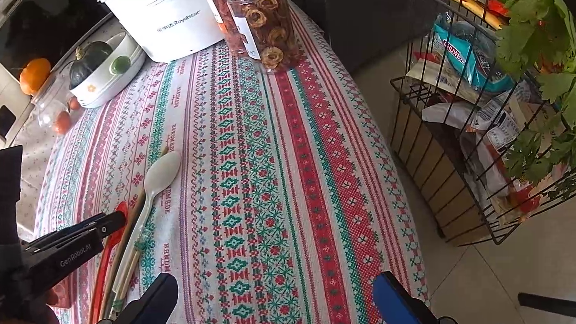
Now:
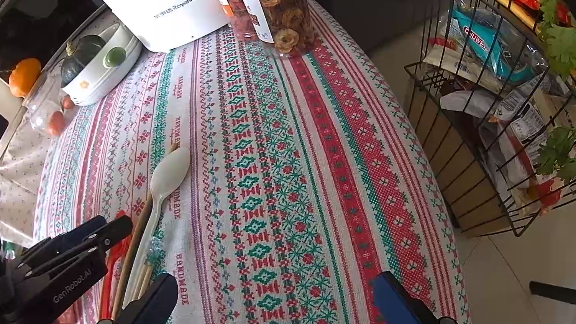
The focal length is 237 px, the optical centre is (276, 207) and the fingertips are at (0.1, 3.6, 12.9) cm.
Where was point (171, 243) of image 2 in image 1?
[160, 234]
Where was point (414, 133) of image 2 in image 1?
[384, 142]
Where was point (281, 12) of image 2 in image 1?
[267, 31]
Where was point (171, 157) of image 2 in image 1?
[164, 159]
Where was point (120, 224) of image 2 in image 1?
[117, 216]
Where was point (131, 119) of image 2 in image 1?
[132, 123]
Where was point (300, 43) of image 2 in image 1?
[285, 59]
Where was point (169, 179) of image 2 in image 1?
[162, 179]
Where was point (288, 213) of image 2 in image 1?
[260, 211]
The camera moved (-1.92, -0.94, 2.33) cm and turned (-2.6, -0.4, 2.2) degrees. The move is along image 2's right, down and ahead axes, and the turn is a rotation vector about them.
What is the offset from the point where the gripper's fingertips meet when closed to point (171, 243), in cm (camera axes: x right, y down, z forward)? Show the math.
Match in image 1: (160, 234)
Lens distortion: small
Without the rotation = (160, 234) rotated by (2.6, 0.4, -2.2) degrees = (163, 227)
Disparity in y = 227 - 243 = -16 px
Pixels from centre = 227 - 207 = 20 px
Depth = (focal length · move down - pixels from centre · move ahead) / disparity = (237 · (-0.94) - 20 · 2.33) / (-16) = (-222.78 - 46.6) / (-16) = -269.38 / (-16) = 16.8 cm
Right of the camera ≈ -8.2 cm
Down from the camera ≈ 2.8 cm
From the fingertips = (right, down, depth) - fingertips = (-8.2, 2.8, 16.8) - (0.1, 3.6, 12.9) = (-8.3, -0.8, 3.9) cm
Between the fingers? no
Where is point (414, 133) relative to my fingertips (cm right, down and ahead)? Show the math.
Match in image 1: (384, 142)
Lens distortion: too large to triangulate
Depth ≈ 16.1 cm
Right of the camera ≈ 11.2 cm
Down from the camera ≈ -5.9 cm
From the fingertips = (right, down, depth) - fingertips = (11.2, -5.9, 16.1) - (0.1, 3.6, 12.9) = (11.1, -9.5, 3.2) cm
Between the fingers? no
